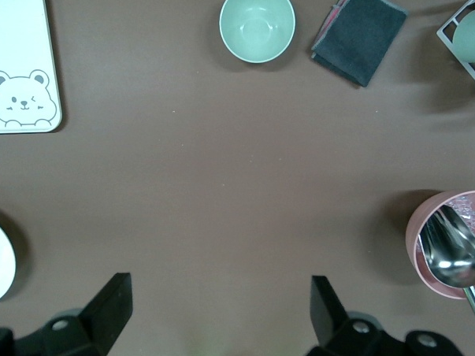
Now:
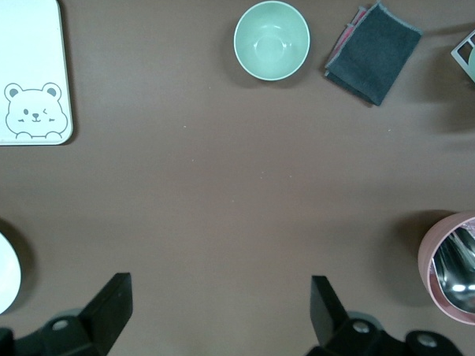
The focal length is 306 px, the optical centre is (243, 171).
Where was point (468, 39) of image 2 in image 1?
[453, 19]
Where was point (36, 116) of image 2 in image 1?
[25, 103]
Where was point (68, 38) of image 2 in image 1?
[53, 24]
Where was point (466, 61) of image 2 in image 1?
[451, 41]
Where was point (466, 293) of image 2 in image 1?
[452, 269]
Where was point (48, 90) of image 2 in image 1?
[35, 78]
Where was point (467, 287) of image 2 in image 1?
[453, 264]
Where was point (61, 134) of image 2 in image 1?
[50, 121]
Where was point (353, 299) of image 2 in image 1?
[343, 279]
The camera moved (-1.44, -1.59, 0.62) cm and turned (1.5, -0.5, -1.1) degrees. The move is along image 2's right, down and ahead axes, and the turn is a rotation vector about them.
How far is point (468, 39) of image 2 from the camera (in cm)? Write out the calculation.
In image 1: (453, 19)
Lens distortion: small
Corrected for the turn = (453, 19) rotated by (-1.5, 0.5, 1.1) degrees = (457, 32)
Disparity in x = 457 − 468 = -11 px
Pixels from centre = 457 − 243 = 214 px
Depth = (focal length × move right − pixels from centre × move ahead) ÷ disparity = (306 × (-1.44) − 214 × 0.62) ÷ (-11) = (-440.64 − 132.68) ÷ (-11) = -573.32 ÷ (-11) = 52.1 cm
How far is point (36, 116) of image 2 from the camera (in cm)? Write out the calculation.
In image 1: (25, 103)
Lens distortion: small
Corrected for the turn = (25, 103) rotated by (-1.5, 0.5, 1.1) degrees = (31, 108)
Disparity in y = 108 − 116 = -8 px, too small to triangulate
Depth ≈ 55.9 cm
